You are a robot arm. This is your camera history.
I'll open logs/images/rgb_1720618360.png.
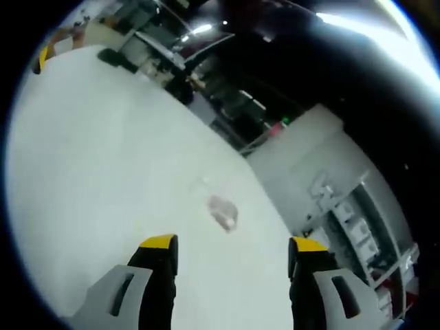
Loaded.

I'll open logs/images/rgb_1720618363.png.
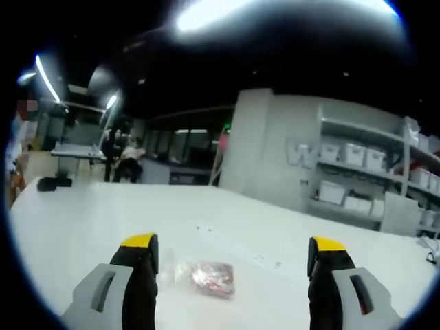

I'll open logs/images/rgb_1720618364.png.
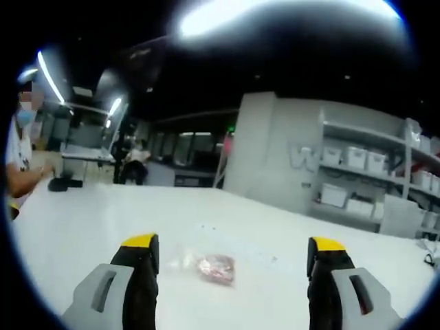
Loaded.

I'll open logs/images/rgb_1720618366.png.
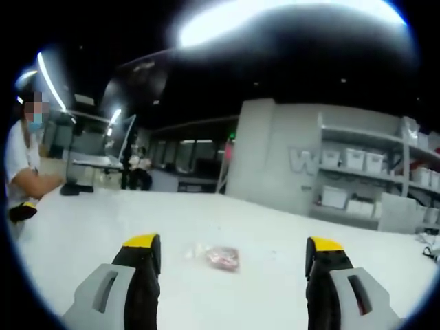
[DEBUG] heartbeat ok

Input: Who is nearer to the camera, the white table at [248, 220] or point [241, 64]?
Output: The white table at [248, 220]
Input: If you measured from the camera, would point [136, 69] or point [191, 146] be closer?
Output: Point [136, 69]
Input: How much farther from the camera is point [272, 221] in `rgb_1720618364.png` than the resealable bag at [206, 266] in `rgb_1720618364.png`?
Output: 14.9 inches
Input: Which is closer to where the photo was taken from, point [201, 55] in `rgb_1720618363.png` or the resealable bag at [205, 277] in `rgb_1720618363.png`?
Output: The resealable bag at [205, 277] in `rgb_1720618363.png`
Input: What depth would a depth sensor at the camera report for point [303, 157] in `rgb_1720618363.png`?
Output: 92.9 inches
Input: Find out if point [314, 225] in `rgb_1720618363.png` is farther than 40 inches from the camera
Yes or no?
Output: No
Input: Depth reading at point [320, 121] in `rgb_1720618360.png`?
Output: 89.8 inches
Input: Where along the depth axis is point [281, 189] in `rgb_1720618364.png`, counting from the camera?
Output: 98.5 inches
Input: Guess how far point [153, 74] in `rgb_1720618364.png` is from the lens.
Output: 17.5 inches
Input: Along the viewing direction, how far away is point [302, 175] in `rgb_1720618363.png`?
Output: 92.2 inches
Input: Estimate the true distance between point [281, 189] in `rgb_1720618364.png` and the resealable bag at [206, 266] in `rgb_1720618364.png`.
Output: 98.0 inches
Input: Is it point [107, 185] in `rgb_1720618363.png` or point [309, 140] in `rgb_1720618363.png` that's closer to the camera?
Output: Point [107, 185] in `rgb_1720618363.png`
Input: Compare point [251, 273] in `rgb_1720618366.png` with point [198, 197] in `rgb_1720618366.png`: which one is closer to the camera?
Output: Point [251, 273] in `rgb_1720618366.png`
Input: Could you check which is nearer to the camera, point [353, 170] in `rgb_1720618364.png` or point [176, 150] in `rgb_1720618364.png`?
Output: Point [353, 170] in `rgb_1720618364.png`
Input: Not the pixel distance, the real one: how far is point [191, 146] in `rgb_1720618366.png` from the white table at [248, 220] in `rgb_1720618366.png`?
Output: 141.2 inches
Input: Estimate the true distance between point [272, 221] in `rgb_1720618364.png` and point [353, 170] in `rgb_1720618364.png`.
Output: 64.0 inches
